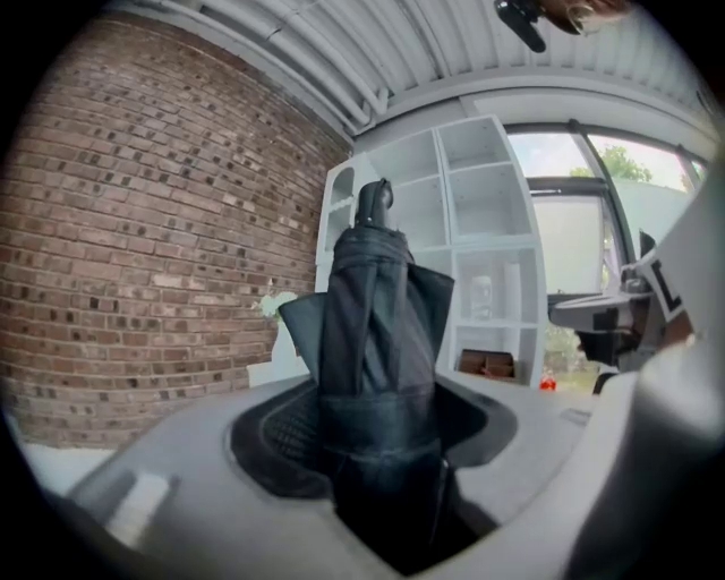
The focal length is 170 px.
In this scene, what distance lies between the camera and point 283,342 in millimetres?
637

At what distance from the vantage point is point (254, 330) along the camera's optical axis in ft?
2.379

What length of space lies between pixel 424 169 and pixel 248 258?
1.061 meters

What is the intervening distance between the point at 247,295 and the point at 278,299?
0.794 ft

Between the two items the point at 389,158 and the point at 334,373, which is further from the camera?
the point at 389,158

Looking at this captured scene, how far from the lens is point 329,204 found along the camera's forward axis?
0.896 meters

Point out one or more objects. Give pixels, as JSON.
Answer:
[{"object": "umbrella", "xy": [380, 324]}, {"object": "stubby black handle", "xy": [374, 206]}]

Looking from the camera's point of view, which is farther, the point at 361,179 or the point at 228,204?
the point at 361,179

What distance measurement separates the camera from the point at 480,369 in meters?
0.491

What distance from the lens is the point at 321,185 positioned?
1.052 meters

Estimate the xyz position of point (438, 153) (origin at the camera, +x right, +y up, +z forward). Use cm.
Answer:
(29.9, 56.5, 57.8)

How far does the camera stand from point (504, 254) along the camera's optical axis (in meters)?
0.477

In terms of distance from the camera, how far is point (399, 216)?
919mm

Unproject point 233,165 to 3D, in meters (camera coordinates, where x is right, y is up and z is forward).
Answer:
(-0.636, 0.579, 0.583)

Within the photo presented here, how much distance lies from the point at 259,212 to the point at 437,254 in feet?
2.780

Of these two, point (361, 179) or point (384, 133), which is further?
point (384, 133)

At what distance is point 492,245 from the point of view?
0.458m

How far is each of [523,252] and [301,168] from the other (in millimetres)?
1217
